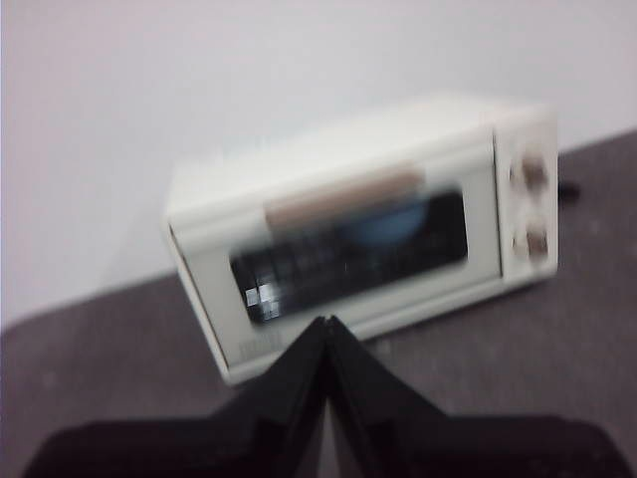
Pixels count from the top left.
| the beige bar handle from gripper fingertips | 256 millimetres. |
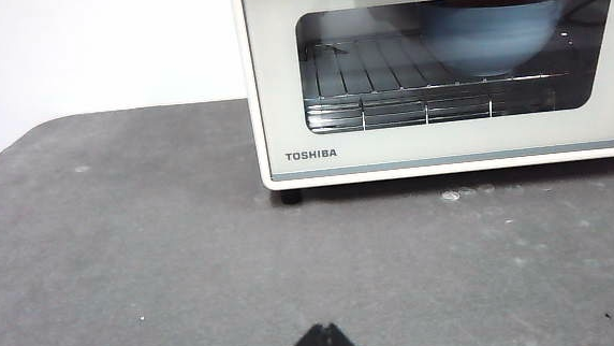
| the blue bowl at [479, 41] from gripper fingertips | 312 millimetres. |
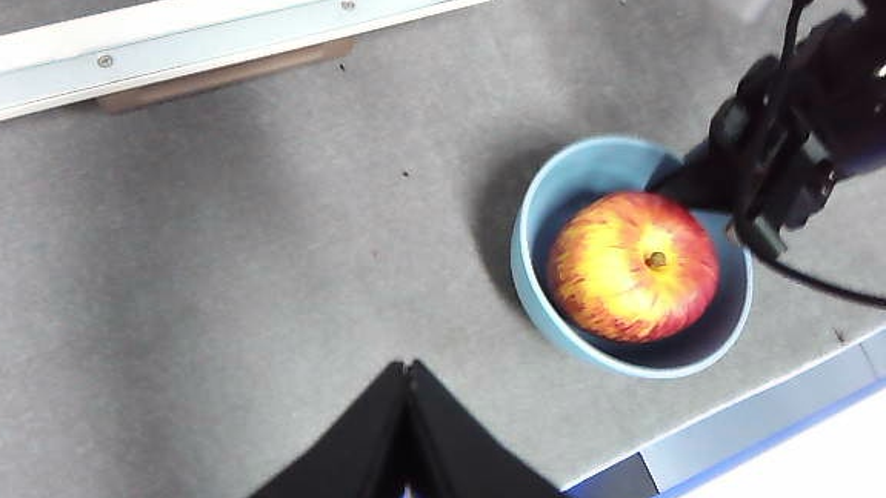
| the blue bowl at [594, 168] from gripper fingertips | 250 millimetres. |
